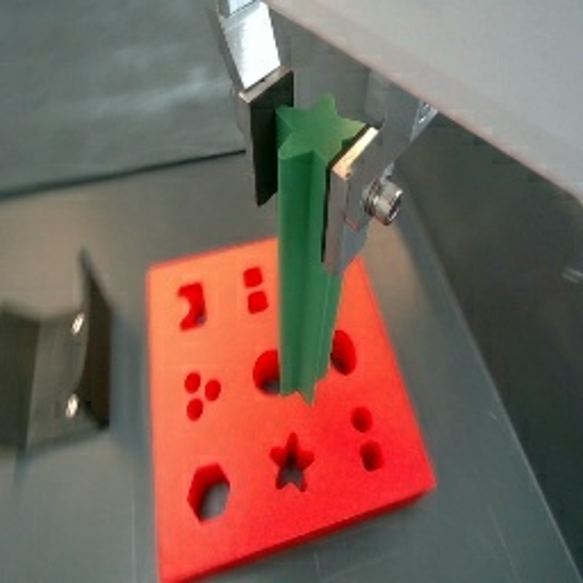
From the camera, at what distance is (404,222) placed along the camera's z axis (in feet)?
1.60

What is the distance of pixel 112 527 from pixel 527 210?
17.62 inches

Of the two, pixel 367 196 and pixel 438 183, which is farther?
pixel 438 183

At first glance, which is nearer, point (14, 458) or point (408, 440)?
point (408, 440)

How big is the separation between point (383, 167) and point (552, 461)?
0.34 m

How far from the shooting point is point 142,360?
0.39 meters

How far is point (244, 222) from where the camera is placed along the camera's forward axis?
0.48m

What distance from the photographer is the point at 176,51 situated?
49.5cm

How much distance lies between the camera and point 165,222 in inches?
18.77

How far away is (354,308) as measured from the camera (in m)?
0.37

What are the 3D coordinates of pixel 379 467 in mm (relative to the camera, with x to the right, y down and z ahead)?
(82, 116, 310)

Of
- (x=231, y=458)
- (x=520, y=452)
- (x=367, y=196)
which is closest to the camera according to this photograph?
(x=367, y=196)

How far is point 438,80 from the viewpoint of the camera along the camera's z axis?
0.224ft

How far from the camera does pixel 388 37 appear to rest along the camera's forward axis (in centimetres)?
7.2

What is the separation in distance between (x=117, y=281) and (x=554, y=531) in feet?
1.64

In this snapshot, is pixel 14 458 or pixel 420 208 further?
pixel 420 208

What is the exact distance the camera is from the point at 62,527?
0.32 metres

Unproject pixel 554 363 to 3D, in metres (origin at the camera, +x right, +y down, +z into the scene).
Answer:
(0.247, 0.050, 0.323)

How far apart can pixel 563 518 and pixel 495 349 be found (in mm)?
126

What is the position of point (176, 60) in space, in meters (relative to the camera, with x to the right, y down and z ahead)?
(-0.153, -0.244, 0.497)

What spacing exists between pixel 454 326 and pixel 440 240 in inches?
3.52

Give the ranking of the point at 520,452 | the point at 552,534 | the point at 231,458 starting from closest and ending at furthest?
the point at 231,458 → the point at 552,534 → the point at 520,452

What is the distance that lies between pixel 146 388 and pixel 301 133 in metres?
0.32
